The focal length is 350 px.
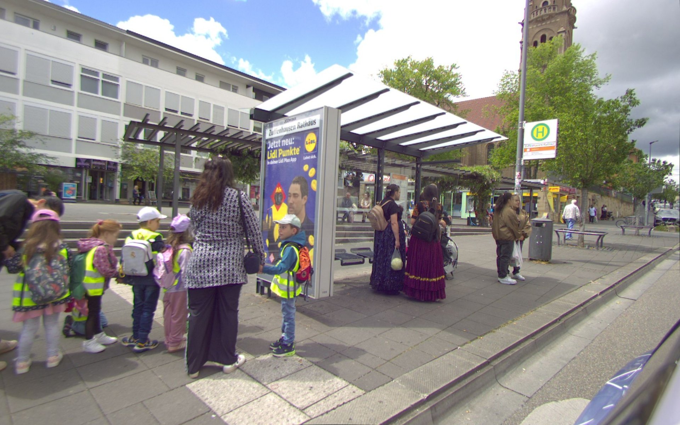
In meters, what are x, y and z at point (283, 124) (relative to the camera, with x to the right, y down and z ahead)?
(-0.65, -1.01, 4.39)

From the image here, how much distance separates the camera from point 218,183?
261 cm

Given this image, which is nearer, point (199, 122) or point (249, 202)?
point (249, 202)

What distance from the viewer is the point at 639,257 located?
9690 mm

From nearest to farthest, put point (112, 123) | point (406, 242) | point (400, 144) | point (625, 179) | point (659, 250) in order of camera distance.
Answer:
1. point (406, 242)
2. point (400, 144)
3. point (659, 250)
4. point (625, 179)
5. point (112, 123)

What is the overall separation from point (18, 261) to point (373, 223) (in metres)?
3.91

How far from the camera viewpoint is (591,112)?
11765mm

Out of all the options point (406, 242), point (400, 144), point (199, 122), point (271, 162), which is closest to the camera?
point (271, 162)

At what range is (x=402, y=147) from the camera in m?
6.79

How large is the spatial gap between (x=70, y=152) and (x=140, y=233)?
28.7 m

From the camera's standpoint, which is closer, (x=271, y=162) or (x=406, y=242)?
(x=271, y=162)

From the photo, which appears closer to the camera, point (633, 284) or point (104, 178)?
point (633, 284)

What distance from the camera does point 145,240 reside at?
9.67 feet

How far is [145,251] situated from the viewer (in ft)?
9.65

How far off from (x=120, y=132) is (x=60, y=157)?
4490 mm

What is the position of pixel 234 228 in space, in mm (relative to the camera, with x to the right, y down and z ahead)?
(-778, 149, 2706)

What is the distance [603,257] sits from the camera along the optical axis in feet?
31.2

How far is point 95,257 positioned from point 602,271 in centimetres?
887

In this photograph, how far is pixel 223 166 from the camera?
8.64ft

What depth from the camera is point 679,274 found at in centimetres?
832

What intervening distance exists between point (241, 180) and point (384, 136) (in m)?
3.97

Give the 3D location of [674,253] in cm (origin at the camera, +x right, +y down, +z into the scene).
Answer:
(1165, 149, 1209)

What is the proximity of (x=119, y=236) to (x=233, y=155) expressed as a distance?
1.38 metres
